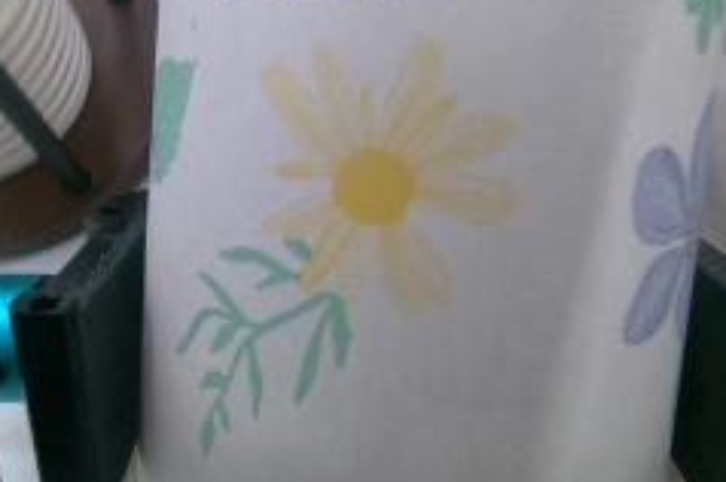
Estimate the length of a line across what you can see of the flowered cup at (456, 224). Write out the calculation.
Physical size ≈ 4.5 cm
Edge pixels: (155, 203), (694, 241)
Size in pixels = √((694 - 155)² + (241 - 203)²) = 540 px
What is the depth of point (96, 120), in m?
0.189
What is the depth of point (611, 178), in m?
0.047
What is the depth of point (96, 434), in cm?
6.3
